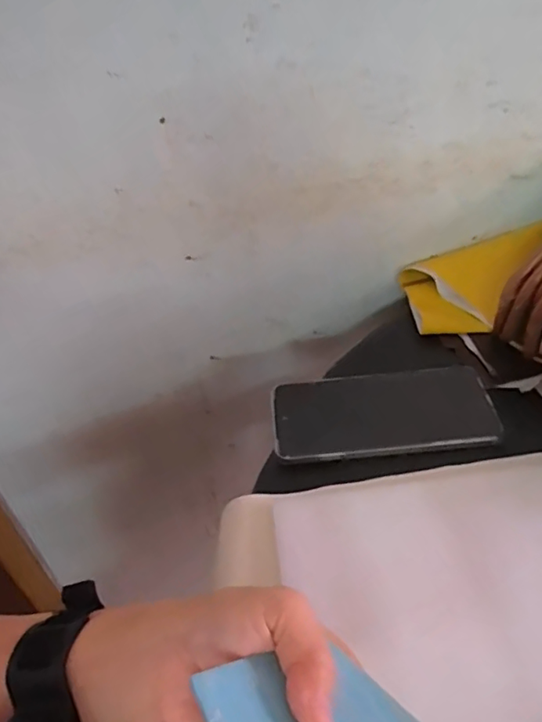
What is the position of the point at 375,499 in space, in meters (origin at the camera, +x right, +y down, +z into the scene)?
(0.069, 0.091, 0.359)

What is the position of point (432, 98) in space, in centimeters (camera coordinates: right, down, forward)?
(14.4, -23.5, 48.5)

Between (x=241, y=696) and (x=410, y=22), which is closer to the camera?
(x=241, y=696)

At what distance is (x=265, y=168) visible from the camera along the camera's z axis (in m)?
0.48

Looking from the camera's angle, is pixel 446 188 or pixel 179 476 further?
pixel 179 476

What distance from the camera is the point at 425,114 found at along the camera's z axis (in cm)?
49.3

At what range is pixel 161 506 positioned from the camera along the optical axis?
703mm

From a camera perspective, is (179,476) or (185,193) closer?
(185,193)

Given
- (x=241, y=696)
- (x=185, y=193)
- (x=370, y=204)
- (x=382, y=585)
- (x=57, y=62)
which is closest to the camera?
(x=241, y=696)

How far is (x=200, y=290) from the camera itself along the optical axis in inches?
21.76

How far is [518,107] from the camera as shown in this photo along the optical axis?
50.3 cm

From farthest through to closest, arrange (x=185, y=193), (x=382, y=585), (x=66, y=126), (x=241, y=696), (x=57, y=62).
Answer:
(x=185, y=193)
(x=66, y=126)
(x=57, y=62)
(x=382, y=585)
(x=241, y=696)

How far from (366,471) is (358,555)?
0.07m

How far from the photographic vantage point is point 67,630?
27.3 centimetres

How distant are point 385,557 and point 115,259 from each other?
1.158 feet

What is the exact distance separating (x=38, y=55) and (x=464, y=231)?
424 mm

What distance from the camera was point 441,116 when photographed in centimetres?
49.8

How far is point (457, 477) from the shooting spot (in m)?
0.37

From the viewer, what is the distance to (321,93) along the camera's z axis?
0.46m

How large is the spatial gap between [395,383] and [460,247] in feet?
0.75

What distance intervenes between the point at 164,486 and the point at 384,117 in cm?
49.2

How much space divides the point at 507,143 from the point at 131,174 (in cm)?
35.7

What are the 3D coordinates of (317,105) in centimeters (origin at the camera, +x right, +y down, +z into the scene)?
(4.0, -21.8, 46.2)
